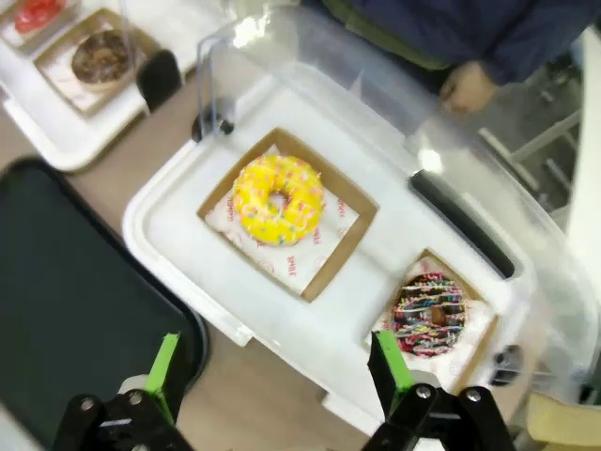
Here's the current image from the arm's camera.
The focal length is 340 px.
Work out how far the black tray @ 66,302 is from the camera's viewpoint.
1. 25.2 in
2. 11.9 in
2
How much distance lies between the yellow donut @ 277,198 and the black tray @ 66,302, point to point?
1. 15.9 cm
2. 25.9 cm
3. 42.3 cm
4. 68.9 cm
2
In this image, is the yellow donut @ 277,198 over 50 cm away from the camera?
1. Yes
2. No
2
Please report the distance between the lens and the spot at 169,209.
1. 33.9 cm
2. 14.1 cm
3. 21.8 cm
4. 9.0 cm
1
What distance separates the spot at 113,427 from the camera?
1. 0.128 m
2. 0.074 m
2
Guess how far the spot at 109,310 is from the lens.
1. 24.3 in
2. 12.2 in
2
